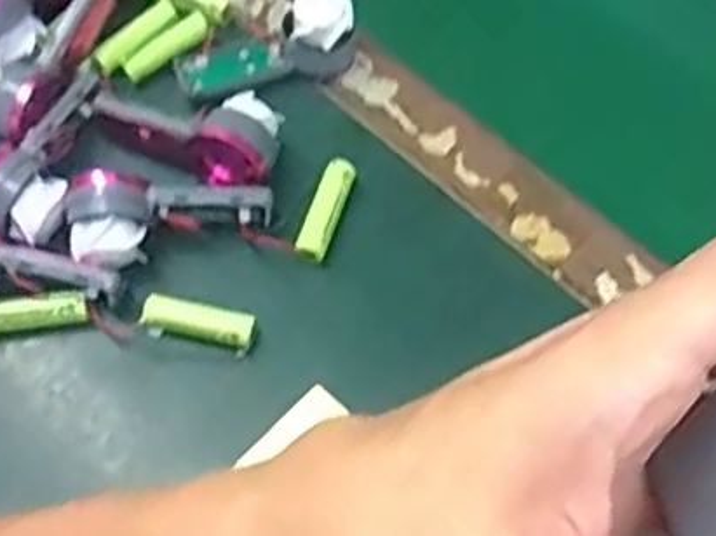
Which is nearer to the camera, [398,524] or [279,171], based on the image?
[398,524]

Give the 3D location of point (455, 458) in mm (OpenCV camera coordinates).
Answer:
(19, 38, 203)

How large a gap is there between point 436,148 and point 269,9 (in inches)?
4.93

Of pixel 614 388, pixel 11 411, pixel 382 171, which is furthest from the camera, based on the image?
pixel 382 171

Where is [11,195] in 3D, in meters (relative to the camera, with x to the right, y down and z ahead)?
(-0.155, -0.032, 0.447)

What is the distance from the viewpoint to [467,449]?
0.203 metres

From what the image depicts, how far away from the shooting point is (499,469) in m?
0.199

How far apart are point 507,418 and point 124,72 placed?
0.369 metres

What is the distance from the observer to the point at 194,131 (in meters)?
0.470

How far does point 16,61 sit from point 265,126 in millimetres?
125

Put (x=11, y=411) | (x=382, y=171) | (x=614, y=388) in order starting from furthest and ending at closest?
(x=382, y=171) → (x=11, y=411) → (x=614, y=388)

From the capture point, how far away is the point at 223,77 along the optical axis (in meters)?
0.501

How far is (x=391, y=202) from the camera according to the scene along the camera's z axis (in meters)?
0.481

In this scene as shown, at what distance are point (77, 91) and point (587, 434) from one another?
1.167 ft

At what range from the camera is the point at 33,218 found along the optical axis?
0.456 m

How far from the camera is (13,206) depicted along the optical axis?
0.449 metres

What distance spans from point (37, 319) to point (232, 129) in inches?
4.81

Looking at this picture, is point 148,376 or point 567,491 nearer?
point 567,491

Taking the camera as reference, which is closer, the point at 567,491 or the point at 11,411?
the point at 567,491

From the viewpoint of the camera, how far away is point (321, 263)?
0.471 meters

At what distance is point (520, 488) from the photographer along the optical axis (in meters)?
0.199

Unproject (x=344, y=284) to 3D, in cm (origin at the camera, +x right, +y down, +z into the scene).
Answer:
(-0.6, 0.8, 46.7)

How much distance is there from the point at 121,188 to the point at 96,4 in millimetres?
112
